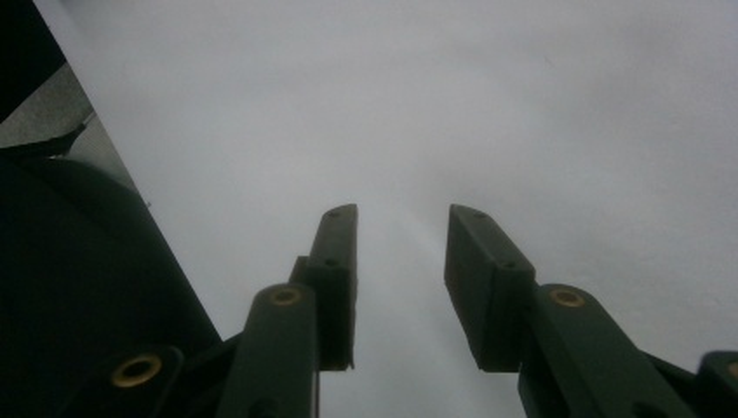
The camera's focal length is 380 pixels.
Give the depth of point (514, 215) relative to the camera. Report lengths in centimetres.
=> roughly 14.7 centimetres
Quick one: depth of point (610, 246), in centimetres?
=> roughly 13.4 centimetres
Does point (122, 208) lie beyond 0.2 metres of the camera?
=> yes
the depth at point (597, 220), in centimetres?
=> roughly 13.7 centimetres
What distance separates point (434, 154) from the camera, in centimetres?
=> roughly 16.4 centimetres
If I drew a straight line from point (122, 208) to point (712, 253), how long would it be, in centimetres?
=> roughly 29.8 centimetres
